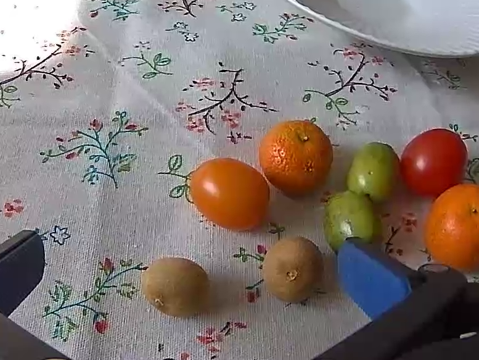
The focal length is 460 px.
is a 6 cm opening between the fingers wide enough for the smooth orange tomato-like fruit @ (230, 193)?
yep
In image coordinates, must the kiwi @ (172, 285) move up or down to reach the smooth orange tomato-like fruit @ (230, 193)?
up
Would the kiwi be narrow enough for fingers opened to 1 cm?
nope
